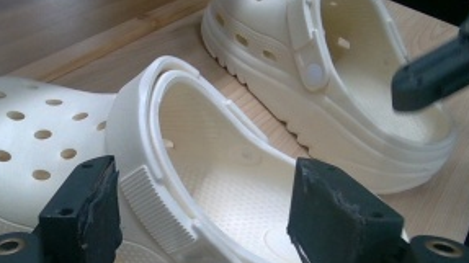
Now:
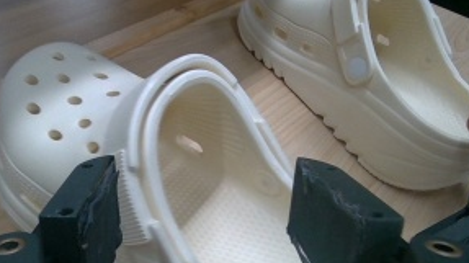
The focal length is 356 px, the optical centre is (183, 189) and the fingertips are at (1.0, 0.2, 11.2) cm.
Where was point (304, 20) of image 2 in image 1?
[263, 27]
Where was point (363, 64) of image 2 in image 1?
[319, 70]
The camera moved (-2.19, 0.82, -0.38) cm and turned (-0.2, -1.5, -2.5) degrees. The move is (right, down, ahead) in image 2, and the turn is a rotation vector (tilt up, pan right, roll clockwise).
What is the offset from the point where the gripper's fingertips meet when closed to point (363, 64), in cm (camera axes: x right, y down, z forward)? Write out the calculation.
In image 1: (319, 70)
Lens distortion: small
With the camera's turn undone = (319, 70) rotated by (0.2, 1.5, 2.5) degrees = (335, 74)
Shift in x = 335 - 363 = -28 px
Pixels from centre = 335 - 183 = 152 px
Depth = (focal length × move right - pixels from centre × move ahead) / shift = (356 × (-2.19) - 152 × (-0.38)) / (-28) = (-779.64 - (-57.76)) / (-28) = -721.88 / (-28) = 25.8 cm
Right of the camera ≈ 13.2 cm
Down from the camera ≈ -9.2 cm
From the fingertips = (right, down, depth) - fingertips = (13.2, -9.2, 25.8) - (1.0, 0.2, 11.2) = (12.2, -9.4, 14.6) cm
Would closing now pinch that exact spot? no
